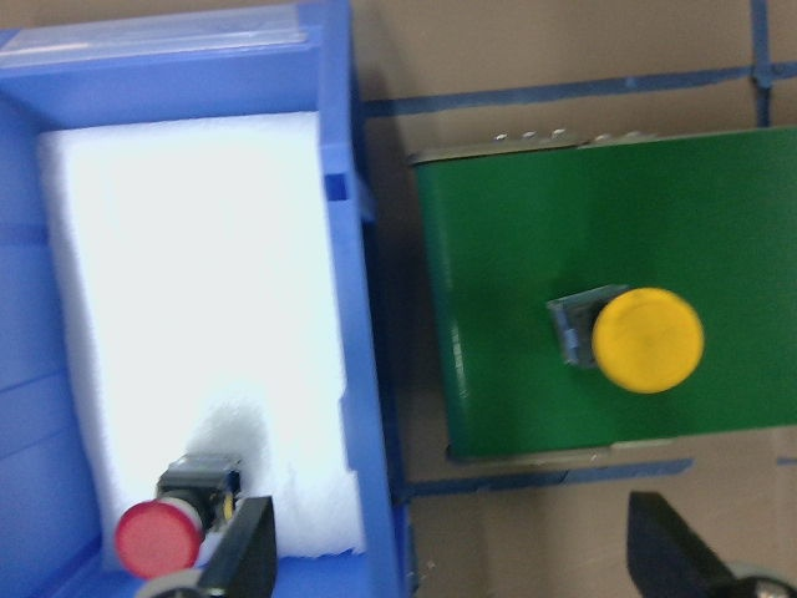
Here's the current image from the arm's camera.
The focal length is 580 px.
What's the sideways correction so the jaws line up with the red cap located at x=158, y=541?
Left by 4.8 inches.
